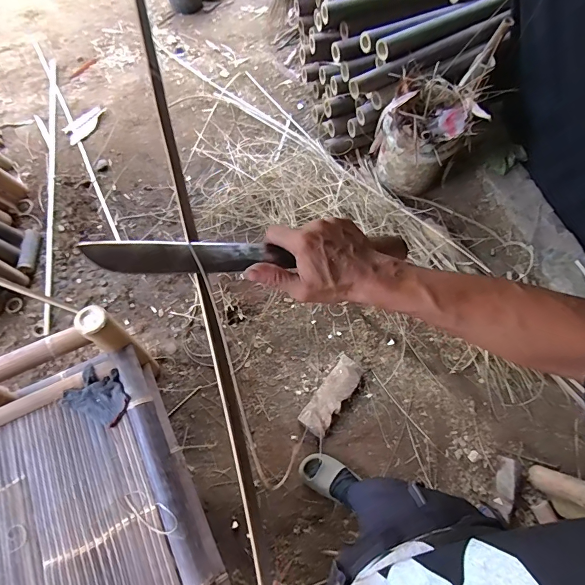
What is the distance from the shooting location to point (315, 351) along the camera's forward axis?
1451mm

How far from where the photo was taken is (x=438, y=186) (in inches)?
64.41

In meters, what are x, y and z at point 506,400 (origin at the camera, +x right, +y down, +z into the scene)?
(0.763, 0.387, 1.377)

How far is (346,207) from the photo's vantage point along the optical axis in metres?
1.612

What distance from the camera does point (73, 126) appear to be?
182.1 centimetres

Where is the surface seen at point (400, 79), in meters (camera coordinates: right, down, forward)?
(0.387, -0.760, 1.405)

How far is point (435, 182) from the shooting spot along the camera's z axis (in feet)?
5.322

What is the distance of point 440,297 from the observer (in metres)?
0.360

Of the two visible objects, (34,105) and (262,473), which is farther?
(34,105)

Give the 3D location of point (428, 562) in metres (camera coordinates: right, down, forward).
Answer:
(0.118, 0.234, 0.330)

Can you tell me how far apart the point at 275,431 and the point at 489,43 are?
5.131ft

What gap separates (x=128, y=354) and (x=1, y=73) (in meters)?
1.852

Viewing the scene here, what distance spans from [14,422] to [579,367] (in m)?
1.217

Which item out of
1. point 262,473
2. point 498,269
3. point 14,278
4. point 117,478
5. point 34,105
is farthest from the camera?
point 34,105

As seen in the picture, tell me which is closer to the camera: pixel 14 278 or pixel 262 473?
pixel 262 473

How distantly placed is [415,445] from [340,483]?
0.301m

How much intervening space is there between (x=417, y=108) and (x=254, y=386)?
46.22 inches

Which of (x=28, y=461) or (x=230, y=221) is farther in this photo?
(x=230, y=221)

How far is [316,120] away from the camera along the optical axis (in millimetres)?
1798

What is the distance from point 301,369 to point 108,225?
1003mm

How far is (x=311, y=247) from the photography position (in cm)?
37.5

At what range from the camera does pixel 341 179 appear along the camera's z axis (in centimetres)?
162.1

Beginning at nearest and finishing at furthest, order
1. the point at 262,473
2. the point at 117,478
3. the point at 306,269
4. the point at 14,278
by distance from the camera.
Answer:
the point at 306,269
the point at 117,478
the point at 262,473
the point at 14,278
